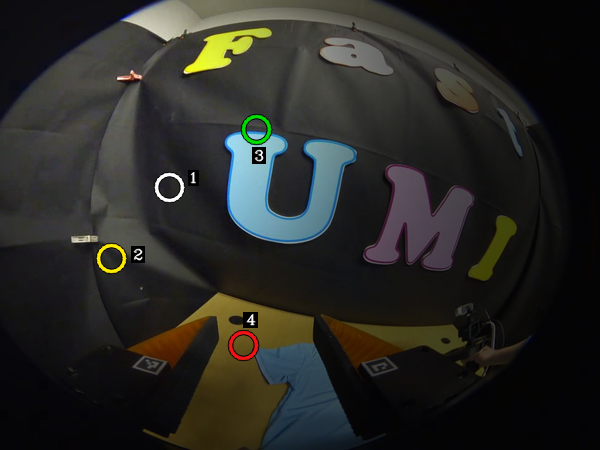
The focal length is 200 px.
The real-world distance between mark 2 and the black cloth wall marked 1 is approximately 36.0 cm.
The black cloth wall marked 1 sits 51.5 cm from the camera.
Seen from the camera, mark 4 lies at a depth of 46.2 cm.
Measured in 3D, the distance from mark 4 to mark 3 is 66.7 cm.
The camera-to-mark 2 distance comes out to 45.2 cm.
